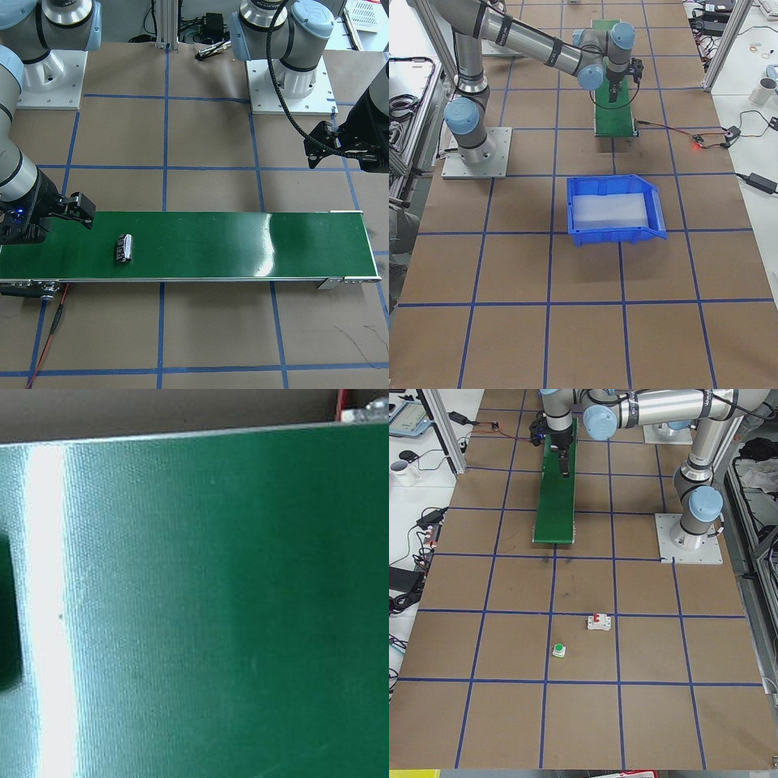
Query: What's the camera's distance to the point at (41,768)?
Result: about 229 mm
Query: What distance is the point at (376,639) from the camera at?
Result: about 197 mm
Query: camera to the point at (217,440) distance pls
Result: about 193 mm
Query: Check whether the distance from the camera to the point at (367,680) exceeds 100 mm. Return a boolean.
Result: true
Query: How much is the distance from the point at (160,680) to the point at (158,471)?
Result: about 65 mm
Query: If I'm looking through this camera, how far away is the point at (160,680)?
Result: about 214 mm
Query: Who's farther from the camera here, the point at (158,471) or the point at (6,775)?
Result: the point at (6,775)
Query: need distance the point at (376,639) to the point at (217,440)
Result: about 73 mm
